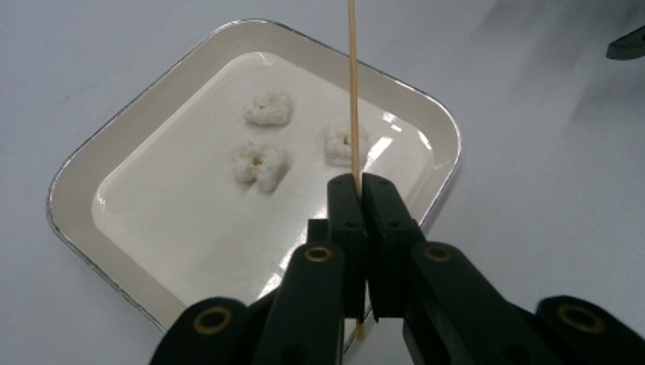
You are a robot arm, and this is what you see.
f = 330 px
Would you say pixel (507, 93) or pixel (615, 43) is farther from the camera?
pixel (507, 93)
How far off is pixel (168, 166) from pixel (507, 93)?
0.189m
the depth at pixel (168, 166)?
0.169m
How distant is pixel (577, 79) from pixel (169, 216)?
0.233m
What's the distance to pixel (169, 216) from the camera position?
0.157m
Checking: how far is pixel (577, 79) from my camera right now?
0.187m
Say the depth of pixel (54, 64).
0.205m
